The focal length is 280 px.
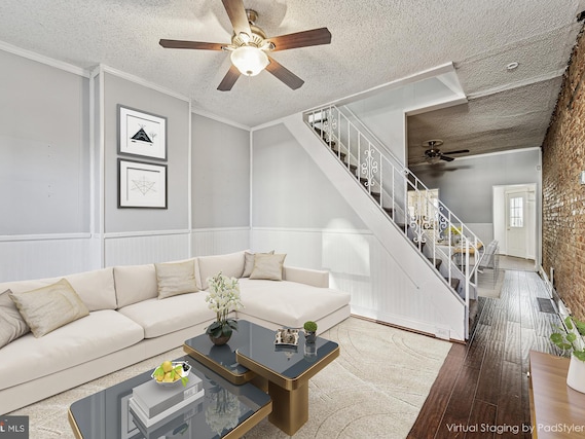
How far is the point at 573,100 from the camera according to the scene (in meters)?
3.18

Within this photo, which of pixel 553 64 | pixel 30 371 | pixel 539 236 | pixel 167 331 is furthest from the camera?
pixel 539 236

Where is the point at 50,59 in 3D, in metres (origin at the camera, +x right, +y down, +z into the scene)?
(-2.80, -1.85, 3.15)

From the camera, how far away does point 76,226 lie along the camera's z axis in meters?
3.36

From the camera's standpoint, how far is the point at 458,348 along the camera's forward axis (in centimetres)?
301

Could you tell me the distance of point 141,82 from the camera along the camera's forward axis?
3.68 metres

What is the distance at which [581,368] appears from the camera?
136 cm

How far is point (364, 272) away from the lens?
402 centimetres

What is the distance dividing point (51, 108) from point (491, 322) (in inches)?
238

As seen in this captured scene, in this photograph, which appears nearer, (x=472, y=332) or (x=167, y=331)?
(x=167, y=331)

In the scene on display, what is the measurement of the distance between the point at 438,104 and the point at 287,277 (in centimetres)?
340

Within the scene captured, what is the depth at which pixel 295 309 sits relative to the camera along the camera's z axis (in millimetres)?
2933

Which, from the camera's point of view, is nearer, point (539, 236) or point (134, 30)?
point (134, 30)

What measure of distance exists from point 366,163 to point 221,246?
2935 mm

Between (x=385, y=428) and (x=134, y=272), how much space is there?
9.10 ft

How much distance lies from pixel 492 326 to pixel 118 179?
5.09 m

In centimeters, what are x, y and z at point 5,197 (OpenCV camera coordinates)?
(-305, -23, 288)

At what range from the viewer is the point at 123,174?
354 cm

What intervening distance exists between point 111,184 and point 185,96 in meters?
1.75

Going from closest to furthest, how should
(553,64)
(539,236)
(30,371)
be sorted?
(30,371)
(553,64)
(539,236)

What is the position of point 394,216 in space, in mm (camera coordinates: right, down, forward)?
(1439, -45, 3980)

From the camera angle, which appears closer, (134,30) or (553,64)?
(134,30)

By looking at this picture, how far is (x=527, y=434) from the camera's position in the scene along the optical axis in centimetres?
181
